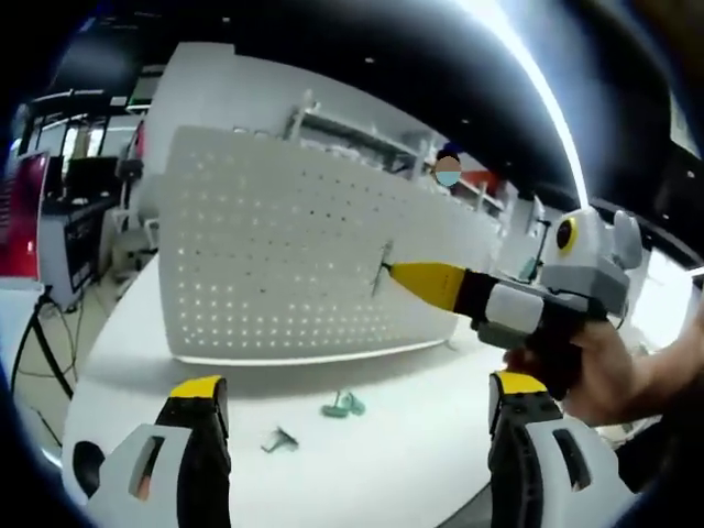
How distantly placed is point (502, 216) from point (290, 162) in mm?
4851

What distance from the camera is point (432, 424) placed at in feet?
1.11

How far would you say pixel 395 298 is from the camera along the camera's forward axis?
46.9 centimetres

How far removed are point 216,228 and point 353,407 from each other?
350 millimetres

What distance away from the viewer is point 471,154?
11.582 feet

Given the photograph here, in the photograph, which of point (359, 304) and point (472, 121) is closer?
point (359, 304)

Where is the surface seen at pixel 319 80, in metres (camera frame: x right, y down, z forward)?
(-0.449, -2.331, 2.177)

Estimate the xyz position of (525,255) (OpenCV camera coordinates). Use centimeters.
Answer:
(359.8, -28.7, 401.8)

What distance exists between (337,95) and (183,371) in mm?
3150

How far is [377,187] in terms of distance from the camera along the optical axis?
354 mm

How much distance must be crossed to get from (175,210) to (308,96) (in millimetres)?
2152

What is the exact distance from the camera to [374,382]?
424mm

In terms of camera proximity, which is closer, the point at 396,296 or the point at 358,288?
the point at 358,288

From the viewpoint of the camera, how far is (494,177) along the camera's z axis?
381.8 centimetres

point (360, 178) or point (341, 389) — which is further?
point (341, 389)

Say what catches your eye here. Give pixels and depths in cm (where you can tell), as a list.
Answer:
- green plastic hook (348, 403): 35.4 cm
- white table (418, 455): 26.8 cm
- thin metal hook (383, 266)
- white perforated mounting plate (264, 253): 31.4 cm

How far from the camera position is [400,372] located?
1.546 ft

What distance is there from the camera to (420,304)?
0.52 m
